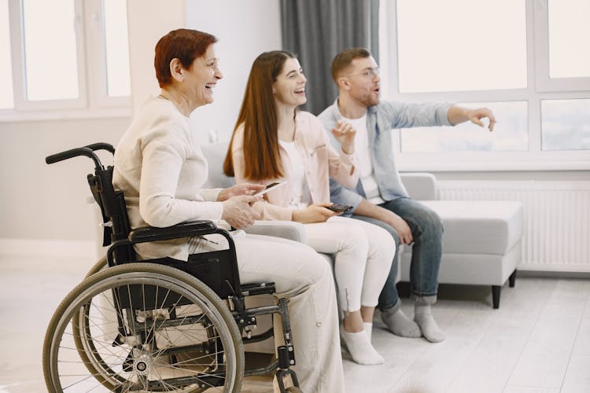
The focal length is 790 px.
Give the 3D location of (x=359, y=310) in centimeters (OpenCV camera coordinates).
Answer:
(23, 41, 287)

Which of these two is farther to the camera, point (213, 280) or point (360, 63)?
point (360, 63)

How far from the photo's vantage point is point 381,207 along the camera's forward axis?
3.35 meters

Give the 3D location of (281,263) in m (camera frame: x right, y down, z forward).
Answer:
(-0.04, 0.19, 2.22)

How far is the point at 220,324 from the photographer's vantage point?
1968mm

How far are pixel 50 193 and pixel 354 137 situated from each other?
322 cm

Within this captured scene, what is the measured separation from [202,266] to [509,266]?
6.94 feet

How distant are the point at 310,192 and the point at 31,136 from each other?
3.29 metres

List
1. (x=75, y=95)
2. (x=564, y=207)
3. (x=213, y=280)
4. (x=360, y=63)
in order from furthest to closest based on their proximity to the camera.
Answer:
(x=75, y=95) → (x=564, y=207) → (x=360, y=63) → (x=213, y=280)

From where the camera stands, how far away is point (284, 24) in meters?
4.50

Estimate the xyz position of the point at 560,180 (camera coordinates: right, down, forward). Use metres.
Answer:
(1.43, -0.09, 4.26)

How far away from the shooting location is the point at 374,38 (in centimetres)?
439

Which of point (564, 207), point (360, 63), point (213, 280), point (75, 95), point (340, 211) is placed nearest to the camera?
point (213, 280)

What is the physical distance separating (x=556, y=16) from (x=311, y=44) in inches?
53.8

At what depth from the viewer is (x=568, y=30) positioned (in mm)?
4387

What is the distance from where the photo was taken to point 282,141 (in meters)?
2.99

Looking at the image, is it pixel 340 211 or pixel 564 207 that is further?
pixel 564 207

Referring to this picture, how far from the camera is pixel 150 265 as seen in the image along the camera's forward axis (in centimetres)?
198

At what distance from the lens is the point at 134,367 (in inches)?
80.4

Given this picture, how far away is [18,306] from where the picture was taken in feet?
13.0

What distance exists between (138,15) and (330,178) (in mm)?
1034

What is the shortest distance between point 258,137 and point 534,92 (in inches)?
86.7

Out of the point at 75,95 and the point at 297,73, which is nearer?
the point at 297,73
